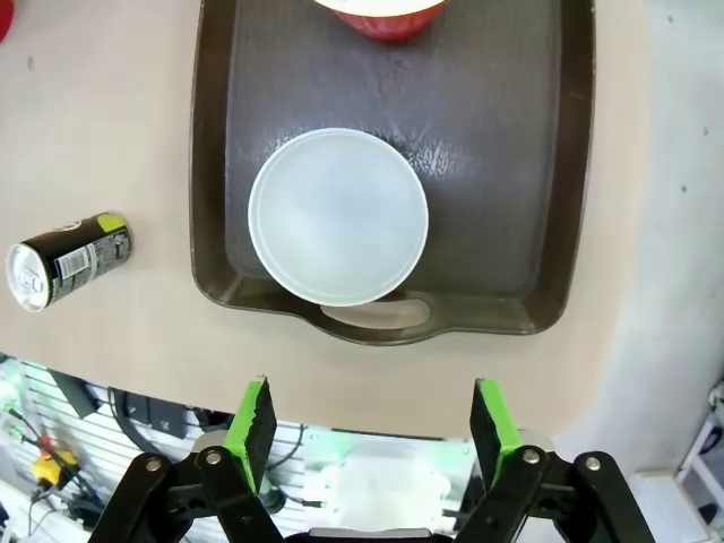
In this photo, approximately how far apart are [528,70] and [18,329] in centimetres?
60.2

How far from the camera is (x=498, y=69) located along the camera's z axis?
26.3 cm

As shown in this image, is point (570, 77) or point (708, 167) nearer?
point (570, 77)

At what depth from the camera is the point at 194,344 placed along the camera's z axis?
13.92 inches

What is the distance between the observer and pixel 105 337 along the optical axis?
14.25 inches

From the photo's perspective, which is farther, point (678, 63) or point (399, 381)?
point (678, 63)

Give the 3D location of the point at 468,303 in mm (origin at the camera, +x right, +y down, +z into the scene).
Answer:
(79, 18, 315)

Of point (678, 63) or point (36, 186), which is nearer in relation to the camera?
point (36, 186)

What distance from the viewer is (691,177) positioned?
1.022 m

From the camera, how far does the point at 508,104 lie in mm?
270

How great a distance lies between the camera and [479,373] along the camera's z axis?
340mm

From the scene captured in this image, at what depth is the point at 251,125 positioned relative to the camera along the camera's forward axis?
0.289m

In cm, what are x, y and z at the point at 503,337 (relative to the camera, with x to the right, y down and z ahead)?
(11.4, 4.8, 32.8)

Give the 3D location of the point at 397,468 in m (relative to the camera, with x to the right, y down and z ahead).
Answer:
(0.042, 0.262, 0.530)

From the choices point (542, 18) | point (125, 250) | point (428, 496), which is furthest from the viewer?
point (428, 496)

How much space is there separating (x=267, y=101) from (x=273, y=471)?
0.530m

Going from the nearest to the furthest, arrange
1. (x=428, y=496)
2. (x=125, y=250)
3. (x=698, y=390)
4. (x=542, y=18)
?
(x=542, y=18) < (x=125, y=250) < (x=428, y=496) < (x=698, y=390)

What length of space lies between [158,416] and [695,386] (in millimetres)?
1811

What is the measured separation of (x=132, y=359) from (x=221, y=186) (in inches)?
8.21

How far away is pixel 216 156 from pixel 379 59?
0.142m

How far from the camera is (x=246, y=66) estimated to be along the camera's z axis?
0.901ft

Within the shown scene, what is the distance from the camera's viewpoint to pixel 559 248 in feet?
0.946

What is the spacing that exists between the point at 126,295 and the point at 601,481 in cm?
39.1
